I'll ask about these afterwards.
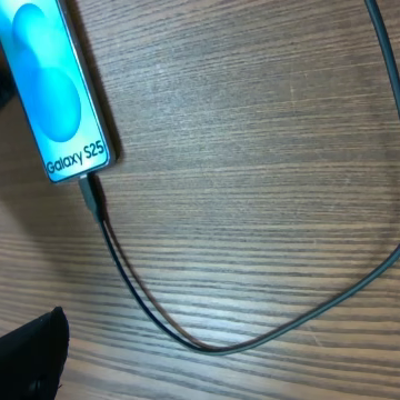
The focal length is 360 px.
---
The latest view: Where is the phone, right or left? left
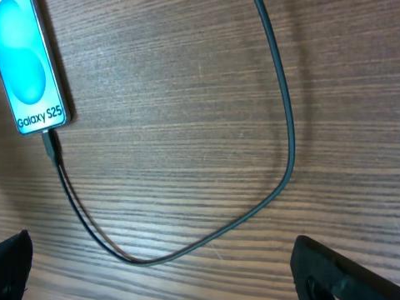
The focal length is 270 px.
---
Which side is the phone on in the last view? left
